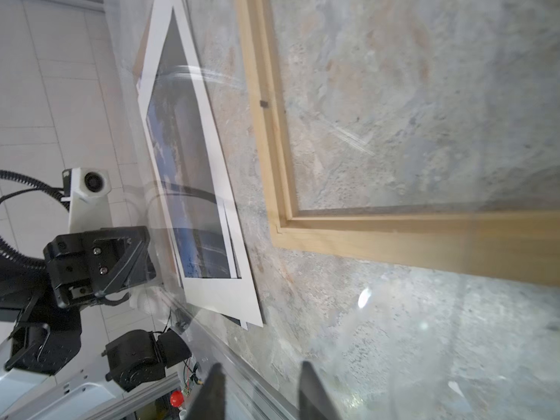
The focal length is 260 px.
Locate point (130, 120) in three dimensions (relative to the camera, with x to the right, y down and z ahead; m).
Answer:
(-0.391, -0.216, 0.661)

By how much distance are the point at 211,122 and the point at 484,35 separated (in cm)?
24.2

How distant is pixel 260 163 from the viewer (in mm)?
220

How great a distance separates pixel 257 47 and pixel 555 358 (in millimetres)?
234

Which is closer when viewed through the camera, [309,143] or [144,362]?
[309,143]

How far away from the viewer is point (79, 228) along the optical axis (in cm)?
29.7

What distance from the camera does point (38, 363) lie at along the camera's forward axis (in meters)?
0.317

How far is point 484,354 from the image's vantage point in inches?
4.52

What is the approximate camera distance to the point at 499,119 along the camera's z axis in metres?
0.103

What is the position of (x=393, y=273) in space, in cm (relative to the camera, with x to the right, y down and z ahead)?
(6.3, 3.4, 14.4)

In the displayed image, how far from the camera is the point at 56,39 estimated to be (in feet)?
2.140

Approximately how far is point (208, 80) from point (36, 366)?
0.424 metres

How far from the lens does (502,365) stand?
0.110m

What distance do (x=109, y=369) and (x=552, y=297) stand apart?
555 millimetres

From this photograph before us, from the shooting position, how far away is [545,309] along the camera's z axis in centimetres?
9.8

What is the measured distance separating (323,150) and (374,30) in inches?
2.40

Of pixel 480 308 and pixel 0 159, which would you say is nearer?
pixel 480 308

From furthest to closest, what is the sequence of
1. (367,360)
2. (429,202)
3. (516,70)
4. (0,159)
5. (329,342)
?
(0,159), (329,342), (367,360), (429,202), (516,70)

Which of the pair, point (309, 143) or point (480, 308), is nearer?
point (480, 308)

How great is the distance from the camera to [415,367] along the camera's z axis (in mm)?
141

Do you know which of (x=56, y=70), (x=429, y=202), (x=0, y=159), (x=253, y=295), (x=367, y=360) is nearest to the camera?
(x=429, y=202)

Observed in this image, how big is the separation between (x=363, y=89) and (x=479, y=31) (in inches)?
1.93

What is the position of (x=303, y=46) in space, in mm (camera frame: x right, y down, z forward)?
(14, -96, 171)
